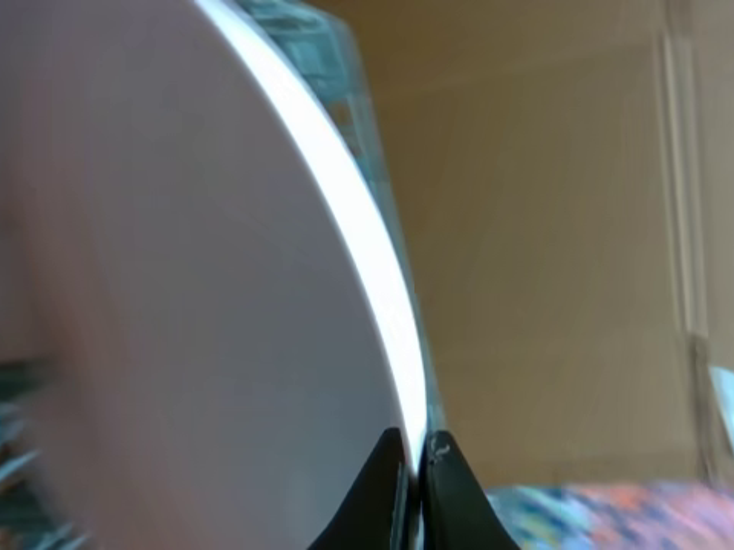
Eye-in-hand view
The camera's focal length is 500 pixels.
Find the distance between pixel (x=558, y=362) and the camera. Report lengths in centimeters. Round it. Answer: 67 centimeters.
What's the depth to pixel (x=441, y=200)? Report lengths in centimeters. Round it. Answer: 67 centimeters.
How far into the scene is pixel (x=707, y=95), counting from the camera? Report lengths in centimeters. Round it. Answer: 54 centimeters.
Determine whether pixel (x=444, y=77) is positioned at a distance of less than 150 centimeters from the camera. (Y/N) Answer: Y.
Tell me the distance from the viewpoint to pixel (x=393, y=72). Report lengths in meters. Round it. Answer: 0.65 meters.
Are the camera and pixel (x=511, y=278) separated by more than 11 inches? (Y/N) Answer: Y.
